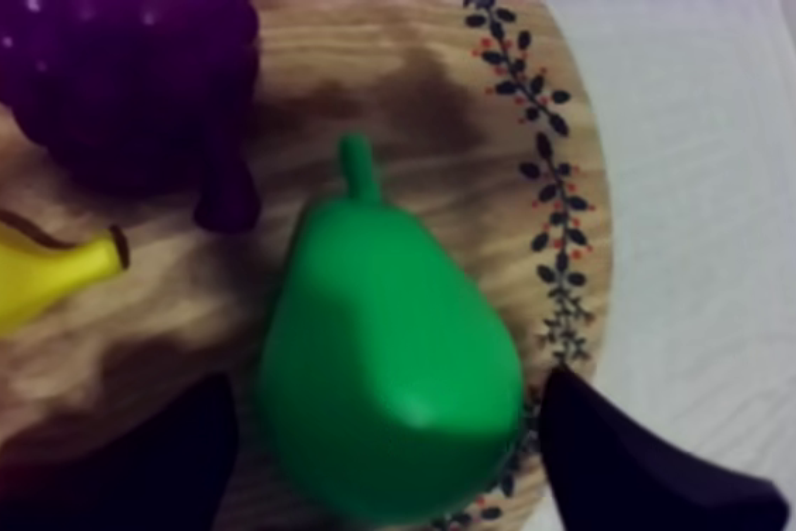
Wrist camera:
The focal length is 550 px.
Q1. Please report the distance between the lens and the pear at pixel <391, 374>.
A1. 10.3 centimeters

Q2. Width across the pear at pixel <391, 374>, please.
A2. 5.5 centimeters

